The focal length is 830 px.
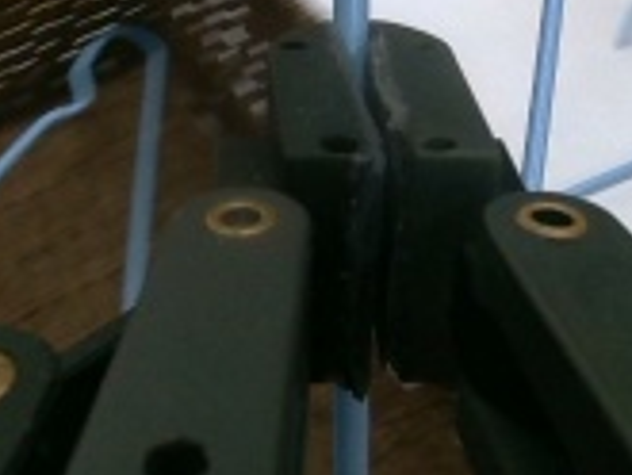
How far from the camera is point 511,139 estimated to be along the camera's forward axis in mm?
401

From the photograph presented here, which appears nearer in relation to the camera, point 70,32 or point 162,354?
point 162,354

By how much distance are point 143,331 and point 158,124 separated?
335 mm

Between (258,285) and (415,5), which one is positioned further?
(415,5)

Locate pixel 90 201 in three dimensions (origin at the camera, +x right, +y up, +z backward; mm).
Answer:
(-100, 16, -365)

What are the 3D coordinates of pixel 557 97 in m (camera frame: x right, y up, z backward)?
(0.121, 0.071, -0.418)

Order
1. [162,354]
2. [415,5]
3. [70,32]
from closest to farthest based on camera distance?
[162,354]
[70,32]
[415,5]

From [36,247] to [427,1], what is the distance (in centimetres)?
24.7

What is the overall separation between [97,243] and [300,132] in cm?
27.7

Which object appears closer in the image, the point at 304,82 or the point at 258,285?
the point at 258,285

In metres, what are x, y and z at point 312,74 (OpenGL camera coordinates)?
(-0.001, 0.021, -0.106)

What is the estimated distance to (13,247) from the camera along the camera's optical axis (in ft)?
1.148

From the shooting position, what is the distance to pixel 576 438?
64 mm

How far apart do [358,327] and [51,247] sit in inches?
11.05

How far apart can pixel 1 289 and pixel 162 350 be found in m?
0.298

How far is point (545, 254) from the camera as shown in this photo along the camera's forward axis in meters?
0.076

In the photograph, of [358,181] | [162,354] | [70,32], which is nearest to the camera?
[162,354]

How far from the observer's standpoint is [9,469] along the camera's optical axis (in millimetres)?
57

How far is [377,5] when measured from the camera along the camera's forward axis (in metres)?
0.451

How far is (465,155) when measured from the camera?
3.40 inches

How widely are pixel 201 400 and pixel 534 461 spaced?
0.035 metres

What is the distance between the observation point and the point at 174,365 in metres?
0.063

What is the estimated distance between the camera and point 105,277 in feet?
1.128
